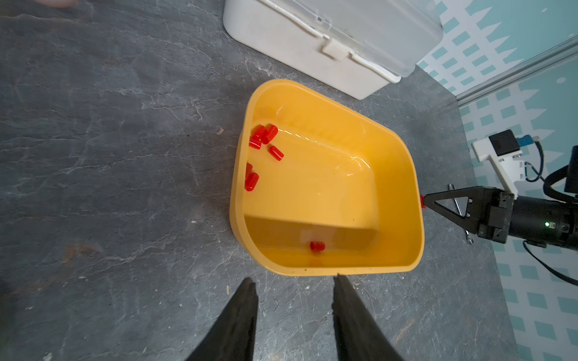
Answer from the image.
The depth at point column 411, row 152 is 419 millimeters.
The depth of point column 380, row 57 is 262 millimeters.
Comparing point column 194, row 308 with point column 197, row 75, the nearer to the camera is point column 194, row 308.
Between point column 185, row 87 and point column 380, row 57, the distance is 238 millimeters.
The depth of point column 185, row 87 is 206 millimeters.
Point column 170, row 96 is at a depth of 197 millimeters.
Between point column 170, row 96 and point column 411, row 152, the distance is 429 millimeters.
Point column 183, row 220 is at a depth of 178 millimeters.
